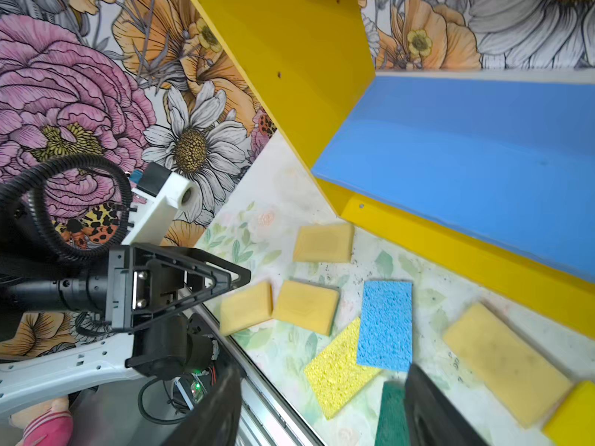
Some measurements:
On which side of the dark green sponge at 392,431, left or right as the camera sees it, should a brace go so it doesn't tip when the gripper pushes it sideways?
right
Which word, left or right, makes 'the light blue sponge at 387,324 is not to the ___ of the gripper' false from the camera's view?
right
